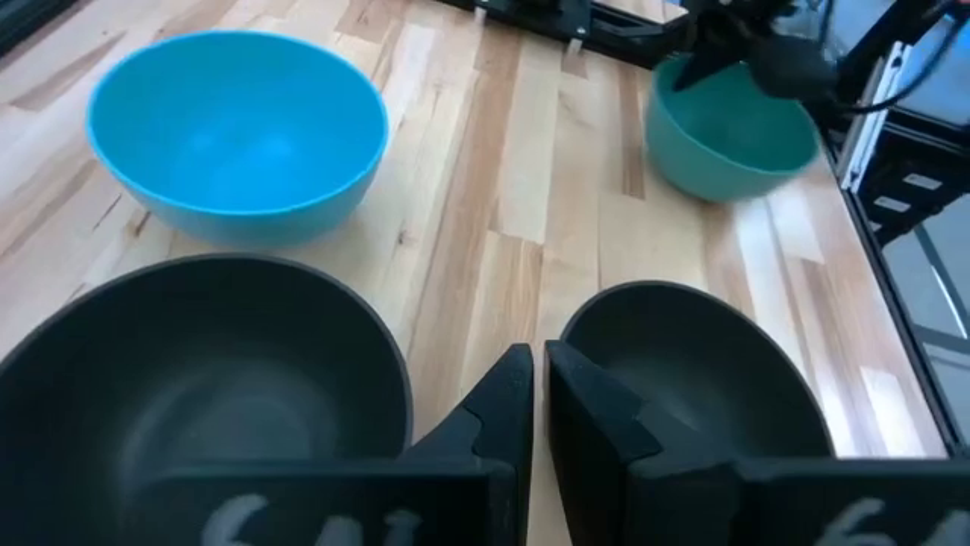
Suppose a sheet of paper hides the photo's right half. Would most of the teal-green bowl at x=732, y=141 be hidden? Answer in JSON.
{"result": "yes"}
For someone behind the camera facing the same way, is the blue bowl at x=237, y=119 on their left-hand side? Answer in JSON.
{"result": "yes"}
Cropping away the half of the image without the black bowl at x=672, y=342, which half would be kept, right or left? Answer in JSON.
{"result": "right"}
